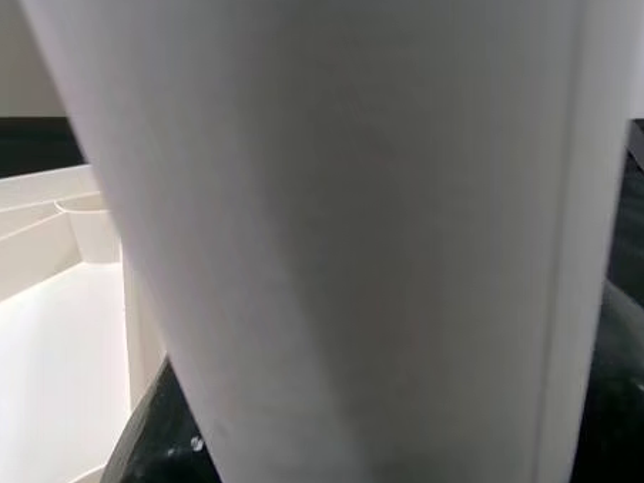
Q: Could you estimate how far the spot at [529, 311] is from the camera?
A: Approx. 6.0 centimetres.
Q: please estimate depth for the spot at [611, 399]
A: Approx. 6.6 centimetres.
Q: Tell me the distance between the camera and the spot at [440, 428].
A: Approx. 6.4 centimetres.
Q: distance camera the spot at [178, 472]
A: Approx. 6.4 centimetres.
Q: How far do you reckon the spot at [529, 311] is from the spot at [288, 244]?
A: Approx. 2.6 centimetres.
Q: Tell me the distance between the camera and the spot at [288, 244].
A: Approx. 5.5 centimetres.
Q: What's the z-distance of the spot at [277, 26] from the camera?
A: Approx. 4.7 centimetres.
